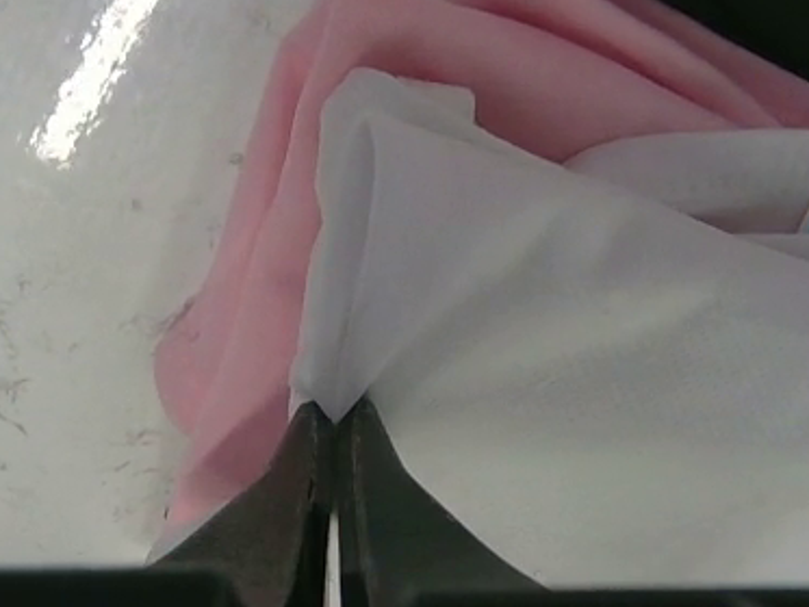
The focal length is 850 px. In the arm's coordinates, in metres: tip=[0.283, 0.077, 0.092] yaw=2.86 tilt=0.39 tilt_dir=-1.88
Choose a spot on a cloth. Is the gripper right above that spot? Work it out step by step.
Cloth: pixel (573, 61)
Going straight down, the gripper lands at: (336, 234)
Error right in the picture: about 0.045 m
Error up in the picture: about 0.054 m
Picture right, in the arm's axes = (cos(yaw), sin(yaw)) = (cos(2.86), sin(2.86)) = (-0.961, 0.278)
Picture up, in the arm's axes = (-sin(yaw), cos(yaw)) = (-0.278, -0.961)
Move = error right * picture right + error up * picture up = 0.045 * (-0.961, 0.278) + 0.054 * (-0.278, -0.961) = (-0.058, -0.039) m
Target = tip + move = (0.283, 0.077) + (-0.058, -0.039) = (0.225, 0.038) m
Distance to move = sqrt((-0.058)^2 + (-0.039)^2) = 0.070 m
Lined up (within 0.02 m)? 0.070 >= 0.02, so no
